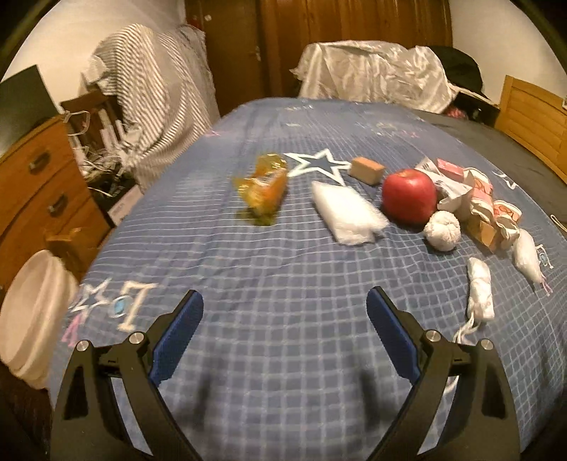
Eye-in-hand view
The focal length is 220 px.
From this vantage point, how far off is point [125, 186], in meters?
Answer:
0.812 meters
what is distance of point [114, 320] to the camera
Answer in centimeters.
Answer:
15.1 centimeters
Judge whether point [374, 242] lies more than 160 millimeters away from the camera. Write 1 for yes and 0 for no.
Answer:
1
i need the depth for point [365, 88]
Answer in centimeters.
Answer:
118.8 centimeters
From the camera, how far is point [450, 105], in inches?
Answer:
39.6 inches
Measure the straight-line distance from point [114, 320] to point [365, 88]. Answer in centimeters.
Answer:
168.0 centimeters
